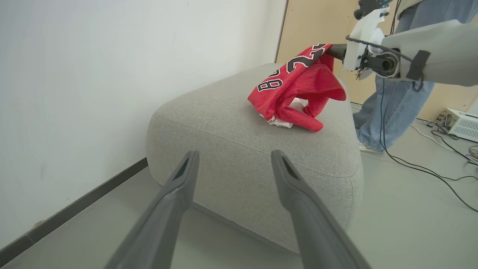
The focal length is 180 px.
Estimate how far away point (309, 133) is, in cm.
42.6
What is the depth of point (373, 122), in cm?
99.6
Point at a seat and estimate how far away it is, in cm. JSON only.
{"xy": [224, 123], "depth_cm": 44.3}
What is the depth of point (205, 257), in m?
0.53
